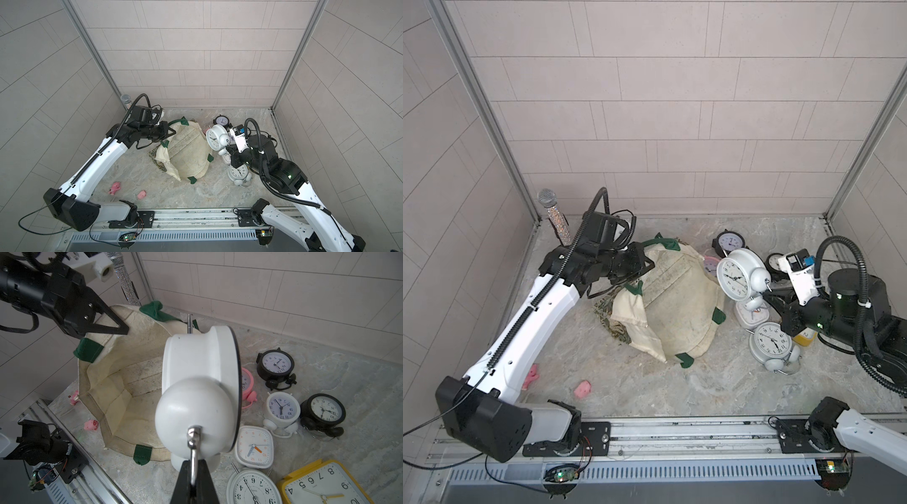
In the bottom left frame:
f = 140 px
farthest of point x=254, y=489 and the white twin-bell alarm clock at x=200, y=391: Point x=254, y=489
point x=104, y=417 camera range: 39cm
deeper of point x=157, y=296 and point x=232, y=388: Point x=157, y=296
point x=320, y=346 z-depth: 52cm
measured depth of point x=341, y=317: 45cm
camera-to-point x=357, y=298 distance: 40cm
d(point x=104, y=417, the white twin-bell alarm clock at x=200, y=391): 41cm
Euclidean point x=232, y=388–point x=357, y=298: 58cm
